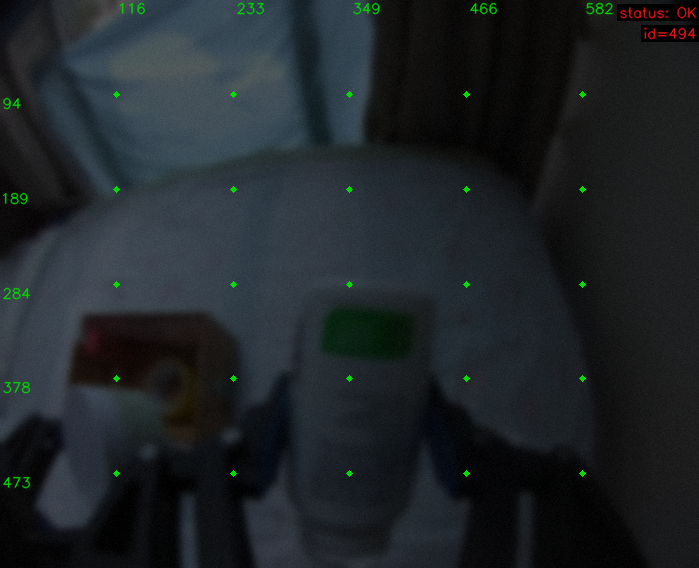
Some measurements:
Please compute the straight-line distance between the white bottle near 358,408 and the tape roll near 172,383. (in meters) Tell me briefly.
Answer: I'd say 0.440 meters.
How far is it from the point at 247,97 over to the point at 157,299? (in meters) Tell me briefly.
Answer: ~0.698 meters
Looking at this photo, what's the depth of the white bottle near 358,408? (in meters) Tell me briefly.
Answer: Looks like 0.076 meters.
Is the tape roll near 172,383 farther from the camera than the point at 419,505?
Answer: Yes.
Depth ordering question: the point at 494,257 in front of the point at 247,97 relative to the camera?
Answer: Yes.
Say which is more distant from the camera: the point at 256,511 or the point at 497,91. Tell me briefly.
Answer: I think the point at 497,91.
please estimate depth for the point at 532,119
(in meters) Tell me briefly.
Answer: It's roughly 0.533 meters from the lens.
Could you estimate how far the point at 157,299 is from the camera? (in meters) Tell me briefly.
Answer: The point at 157,299 sits about 0.472 meters away.
